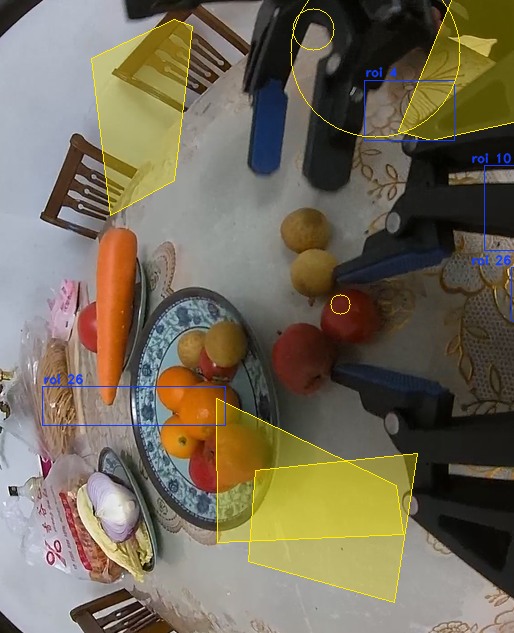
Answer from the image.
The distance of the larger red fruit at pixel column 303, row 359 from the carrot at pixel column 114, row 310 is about twenty-one centimetres.
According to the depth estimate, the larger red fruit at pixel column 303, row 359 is eleven centimetres from the camera.
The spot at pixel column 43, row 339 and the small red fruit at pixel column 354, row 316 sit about seventy-one centimetres from each other.
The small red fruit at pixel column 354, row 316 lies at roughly eleven centimetres from the camera.
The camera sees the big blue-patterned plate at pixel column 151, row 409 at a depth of twenty-three centimetres.
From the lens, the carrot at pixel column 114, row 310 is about twenty-five centimetres away.
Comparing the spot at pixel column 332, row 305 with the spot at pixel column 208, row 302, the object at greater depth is the spot at pixel column 208, row 302.
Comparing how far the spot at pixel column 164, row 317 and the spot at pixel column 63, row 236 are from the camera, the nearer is the spot at pixel column 164, row 317.
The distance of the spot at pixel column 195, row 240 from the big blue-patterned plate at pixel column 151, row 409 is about sixteen centimetres.
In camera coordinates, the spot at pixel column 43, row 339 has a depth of fifty-three centimetres.
